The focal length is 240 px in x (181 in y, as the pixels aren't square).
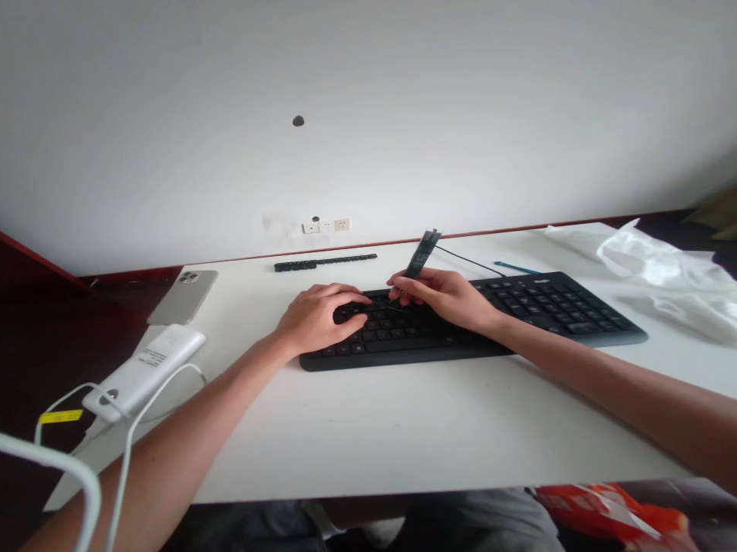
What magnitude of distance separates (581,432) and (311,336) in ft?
0.935

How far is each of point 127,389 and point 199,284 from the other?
24.3 cm

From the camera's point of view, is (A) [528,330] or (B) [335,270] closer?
(A) [528,330]

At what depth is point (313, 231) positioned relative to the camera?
1.305 m

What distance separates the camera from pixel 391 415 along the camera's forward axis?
27.3 centimetres

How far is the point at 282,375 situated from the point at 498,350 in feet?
0.886

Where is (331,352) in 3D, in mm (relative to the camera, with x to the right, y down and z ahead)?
(-50, 133, 309)

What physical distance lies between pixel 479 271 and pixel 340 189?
0.993 m

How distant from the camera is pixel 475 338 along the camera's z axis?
13.54 inches

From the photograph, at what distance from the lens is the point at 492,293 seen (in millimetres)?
416

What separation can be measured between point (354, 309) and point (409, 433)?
0.193 meters

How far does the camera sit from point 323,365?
11.87 inches

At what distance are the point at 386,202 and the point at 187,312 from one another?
47.09 inches

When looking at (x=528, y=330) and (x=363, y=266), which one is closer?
(x=528, y=330)

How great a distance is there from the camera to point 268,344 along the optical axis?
0.269 m

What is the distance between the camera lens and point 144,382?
23.6cm

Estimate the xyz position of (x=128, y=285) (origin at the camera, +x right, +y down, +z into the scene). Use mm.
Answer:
(-1751, 91, 1379)

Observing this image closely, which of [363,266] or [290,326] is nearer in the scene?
[290,326]

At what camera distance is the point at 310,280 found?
1.428 feet

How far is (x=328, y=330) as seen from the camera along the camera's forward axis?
0.294 m

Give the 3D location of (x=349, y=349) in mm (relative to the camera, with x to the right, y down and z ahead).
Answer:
(-27, 127, 315)
